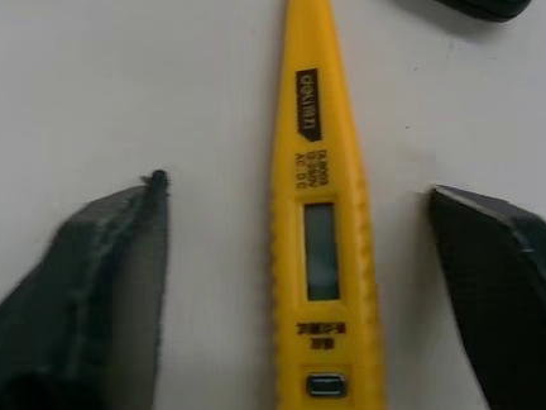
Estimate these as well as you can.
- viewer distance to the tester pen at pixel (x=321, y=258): 9 cm
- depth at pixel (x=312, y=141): 10 cm
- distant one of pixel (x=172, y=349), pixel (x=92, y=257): pixel (x=172, y=349)
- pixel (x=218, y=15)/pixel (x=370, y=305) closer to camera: pixel (x=370, y=305)
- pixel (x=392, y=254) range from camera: 10 cm
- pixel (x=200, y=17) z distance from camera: 11 cm
